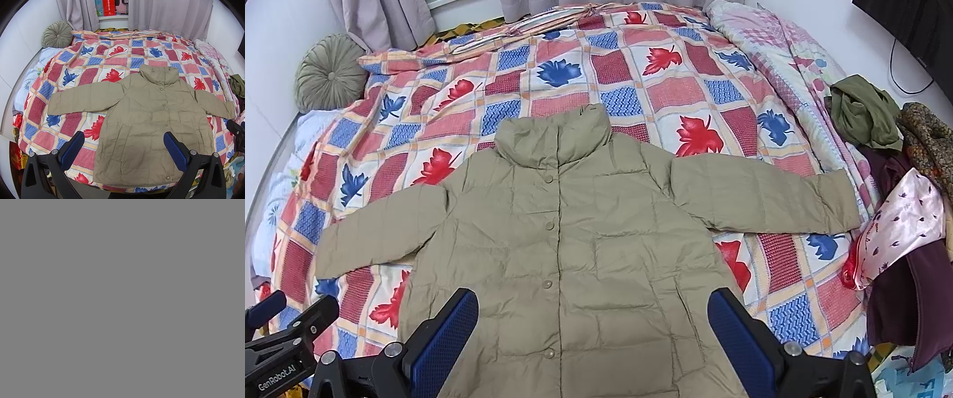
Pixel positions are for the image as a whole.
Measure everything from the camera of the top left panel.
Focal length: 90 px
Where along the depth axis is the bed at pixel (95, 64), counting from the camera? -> 55.9 cm
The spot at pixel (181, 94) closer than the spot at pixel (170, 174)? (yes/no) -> no
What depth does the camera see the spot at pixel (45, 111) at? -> 42.0 cm
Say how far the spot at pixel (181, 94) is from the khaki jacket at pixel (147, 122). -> 26.3 cm
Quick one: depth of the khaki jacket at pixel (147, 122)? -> 38.0 cm
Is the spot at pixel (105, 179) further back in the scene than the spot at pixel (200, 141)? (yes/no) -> no
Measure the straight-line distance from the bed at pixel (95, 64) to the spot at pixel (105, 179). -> 62.3 cm
